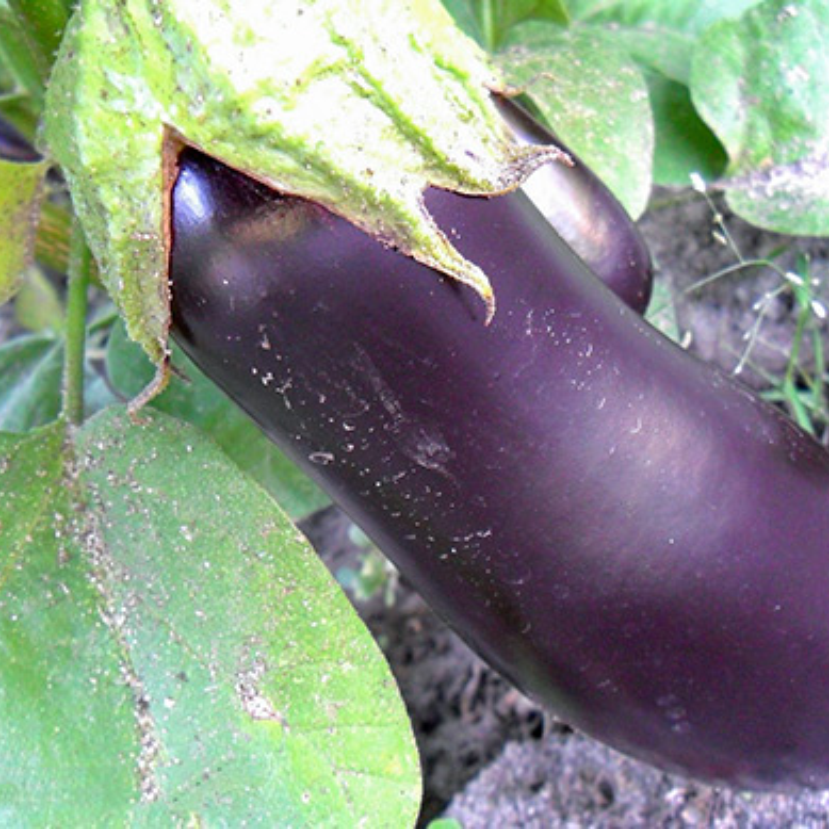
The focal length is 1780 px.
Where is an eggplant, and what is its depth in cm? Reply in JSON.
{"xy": [567, 484], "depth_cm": 32.0}
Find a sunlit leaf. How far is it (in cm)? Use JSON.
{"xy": [589, 101], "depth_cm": 39.5}
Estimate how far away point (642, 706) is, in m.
0.346
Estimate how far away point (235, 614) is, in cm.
34.2
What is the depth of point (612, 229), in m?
0.381
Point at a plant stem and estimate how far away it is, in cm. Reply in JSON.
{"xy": [75, 327], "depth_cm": 39.2}
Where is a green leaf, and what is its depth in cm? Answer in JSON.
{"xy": [216, 423], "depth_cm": 40.5}
